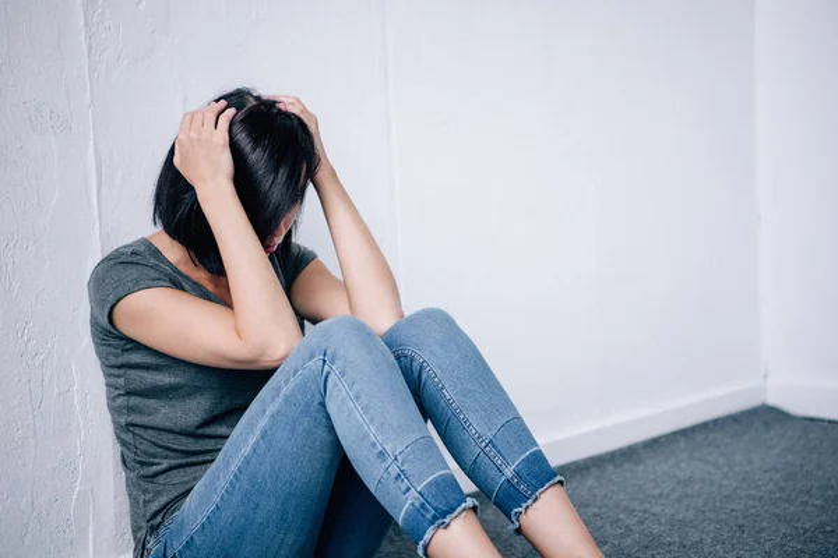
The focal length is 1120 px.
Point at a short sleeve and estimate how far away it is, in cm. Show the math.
Pixel: (119, 285)
Opposite edges: (91, 310), (148, 262)
Apparent span = √((148 − 91)² + (310 − 262)²) = 75 px
True span ≈ 10.0 cm
Distance = focal length × true span / apparent span = 1120 × 10.0 / 75 = 149.3 cm
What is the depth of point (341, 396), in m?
1.353
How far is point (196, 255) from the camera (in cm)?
159.3
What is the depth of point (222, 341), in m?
1.471
